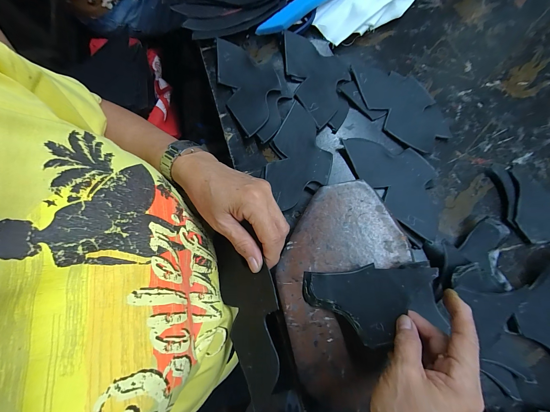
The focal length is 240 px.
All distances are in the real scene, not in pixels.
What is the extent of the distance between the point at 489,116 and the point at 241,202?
411mm

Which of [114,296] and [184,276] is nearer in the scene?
[114,296]

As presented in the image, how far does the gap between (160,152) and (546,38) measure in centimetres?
63.0

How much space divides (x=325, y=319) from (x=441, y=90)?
1.275ft

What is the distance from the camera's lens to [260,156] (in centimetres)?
36.6

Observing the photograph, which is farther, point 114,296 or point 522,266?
point 522,266

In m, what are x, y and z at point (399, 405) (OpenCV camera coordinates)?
(0.095, 0.153, 0.186)

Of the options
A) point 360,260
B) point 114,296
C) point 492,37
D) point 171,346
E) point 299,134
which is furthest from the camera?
point 492,37

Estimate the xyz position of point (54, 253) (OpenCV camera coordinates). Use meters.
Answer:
(-0.132, 0.028, 0.145)

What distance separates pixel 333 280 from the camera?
295 mm

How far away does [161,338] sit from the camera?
0.188 metres

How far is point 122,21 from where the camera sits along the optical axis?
61.7 centimetres

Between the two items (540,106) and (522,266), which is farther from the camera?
(540,106)

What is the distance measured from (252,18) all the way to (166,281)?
0.434m

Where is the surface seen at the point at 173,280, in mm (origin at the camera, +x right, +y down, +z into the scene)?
(-89, 66, 213)

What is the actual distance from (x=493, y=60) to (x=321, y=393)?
21.87 inches

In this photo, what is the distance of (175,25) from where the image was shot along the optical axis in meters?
0.660

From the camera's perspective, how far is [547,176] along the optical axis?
1.145 feet

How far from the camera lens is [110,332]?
0.162m

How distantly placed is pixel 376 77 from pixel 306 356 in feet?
1.350

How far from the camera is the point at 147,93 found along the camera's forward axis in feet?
2.007

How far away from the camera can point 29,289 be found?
0.134 m

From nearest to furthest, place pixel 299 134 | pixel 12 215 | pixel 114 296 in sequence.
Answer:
pixel 12 215 → pixel 114 296 → pixel 299 134
